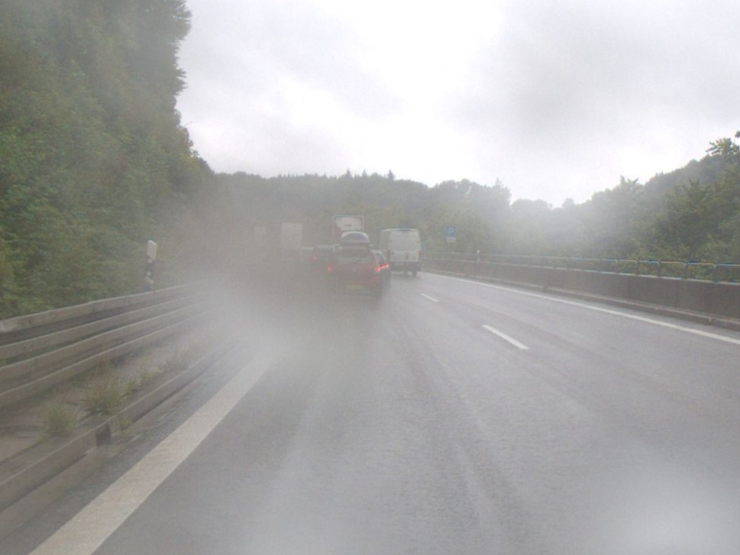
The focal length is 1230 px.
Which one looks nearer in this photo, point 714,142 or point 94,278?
point 94,278

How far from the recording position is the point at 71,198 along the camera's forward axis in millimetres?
18877

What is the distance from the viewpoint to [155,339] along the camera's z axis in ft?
53.7

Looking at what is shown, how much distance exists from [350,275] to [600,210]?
40.7 m

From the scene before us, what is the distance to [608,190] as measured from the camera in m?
73.0

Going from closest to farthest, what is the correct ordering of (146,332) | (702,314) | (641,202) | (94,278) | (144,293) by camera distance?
(94,278)
(146,332)
(144,293)
(702,314)
(641,202)

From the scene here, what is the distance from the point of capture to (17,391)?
10381 millimetres

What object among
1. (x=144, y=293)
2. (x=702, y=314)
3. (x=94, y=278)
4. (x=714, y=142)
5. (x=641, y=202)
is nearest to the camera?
(x=94, y=278)

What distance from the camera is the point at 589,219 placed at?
241 feet

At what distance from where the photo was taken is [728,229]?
146 feet

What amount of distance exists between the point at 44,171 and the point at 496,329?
31.3 ft

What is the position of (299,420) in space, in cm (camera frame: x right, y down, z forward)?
(-63, 122, 1116)

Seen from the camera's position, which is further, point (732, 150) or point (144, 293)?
point (732, 150)

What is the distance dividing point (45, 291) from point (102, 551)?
7.47 meters

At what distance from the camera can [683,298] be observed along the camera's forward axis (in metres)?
31.1

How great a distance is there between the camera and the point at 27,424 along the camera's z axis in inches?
386

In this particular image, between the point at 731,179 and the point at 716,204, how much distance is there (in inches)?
66.1

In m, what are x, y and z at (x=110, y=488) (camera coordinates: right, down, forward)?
(-1.66, 1.29, 8.04)

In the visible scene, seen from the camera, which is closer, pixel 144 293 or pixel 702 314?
pixel 144 293

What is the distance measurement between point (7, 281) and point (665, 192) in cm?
4735

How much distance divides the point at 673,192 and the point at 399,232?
1804cm

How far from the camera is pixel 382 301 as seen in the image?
35112mm

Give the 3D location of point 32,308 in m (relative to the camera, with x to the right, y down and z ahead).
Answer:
(-3.37, 0.30, 12.54)
